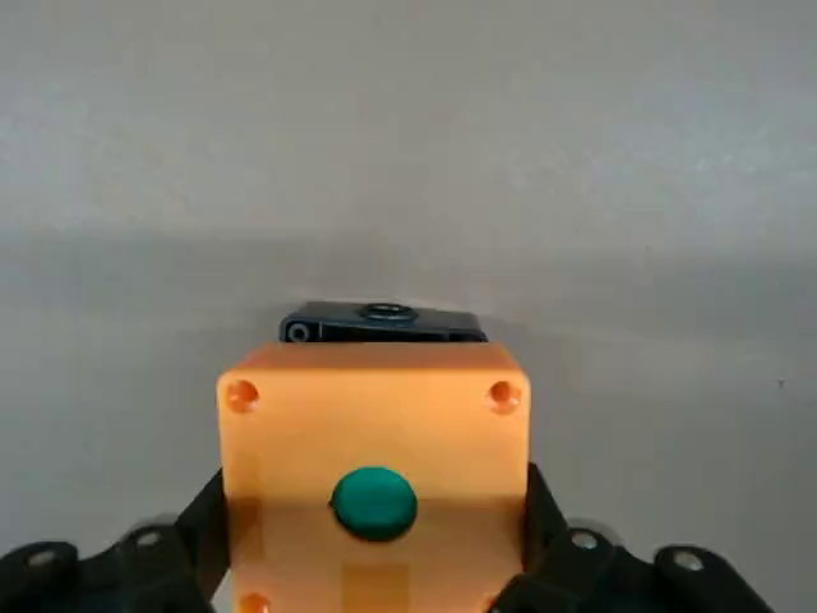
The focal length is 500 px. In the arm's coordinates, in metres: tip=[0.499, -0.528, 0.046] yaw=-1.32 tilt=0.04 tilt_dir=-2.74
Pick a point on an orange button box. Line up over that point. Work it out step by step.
Orange button box: pixel (373, 474)
Spot straight below the gripper: (384, 474)
Error right in the image ≈ 0.000 m
Error up in the image ≈ 0.015 m
Image right, in the arm's axes = (cos(yaw), sin(yaw)) = (cos(-1.32), sin(-1.32)) = (0.248, -0.969)
Image up, in the arm's axes = (-sin(yaw), cos(yaw)) = (0.969, 0.248)
Move = error right × image right + error up × image up = 0.000 × (0.248, -0.969) + 0.015 × (0.969, 0.248) = (0.015, 0.004) m
New position = tip + move = (0.499, -0.528) + (0.015, 0.004) = (0.514, -0.524) m
Length of the move = √(0.015² + 0.004²) = 0.016 m
Already lined up (within 0.02 m)? 0.016 < 0.02, so yes
